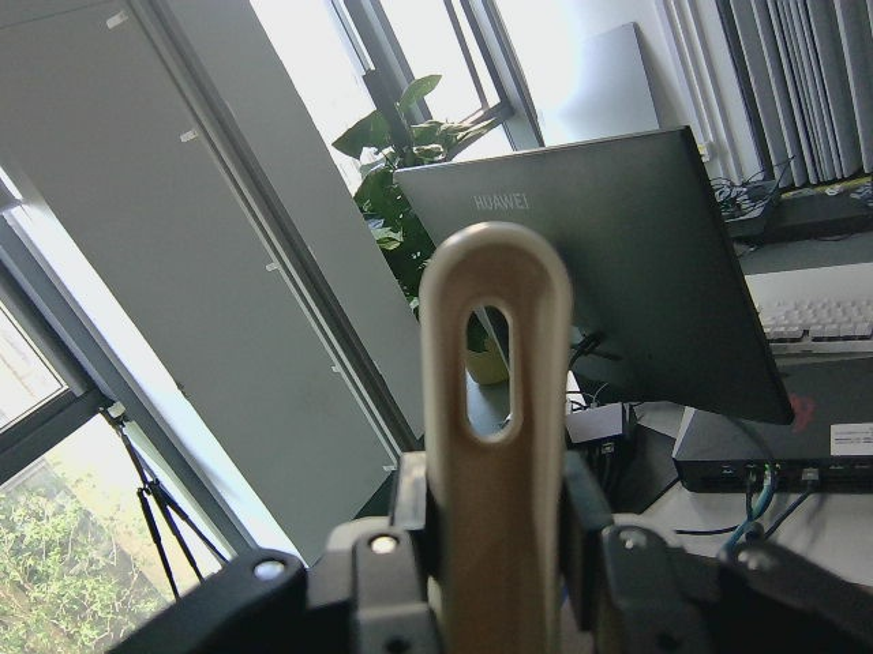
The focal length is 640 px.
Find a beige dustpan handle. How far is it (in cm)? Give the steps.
Position in the image: (495, 487)
Endpoints: (426, 438), (562, 438)
Span in the image = 562 - 426 = 136 px
Physical span ≈ 2.9 cm
Distance from the camera = focal length * physical span / span in the image = 640 * 2.9 / 136 = 13.6 cm
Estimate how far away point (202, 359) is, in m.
1.751
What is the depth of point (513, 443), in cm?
13.8
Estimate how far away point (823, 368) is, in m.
0.788
